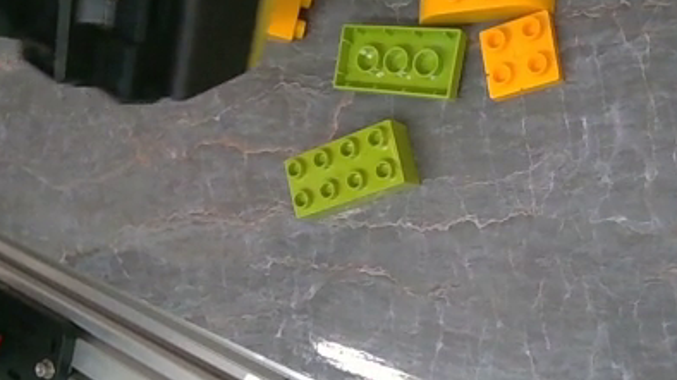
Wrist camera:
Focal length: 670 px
Q: To find the orange brick @ <519, 49> in the image after spotting the lime green brick @ <363, 165>, should I look left or right?
A) left
B) right
A: B
Q: Suppose you tipped the photo onto its side so its top edge faced right. Which of the lime green brick @ <363, 165> or the orange brick @ <519, 49> would sit nearer the right edge?
A) the orange brick
B) the lime green brick
A: A
Q: Nudge the orange brick @ <519, 49> a little rightward in the picture: are the lime green brick @ <363, 165> and the orange brick @ <519, 49> then closer together or further apart?
A) further apart
B) closer together
A: A
Q: If the photo were flipped upside down, which of the lime green brick @ <363, 165> or the orange brick @ <519, 49> would end up nearer the bottom edge?
A) the lime green brick
B) the orange brick
A: B
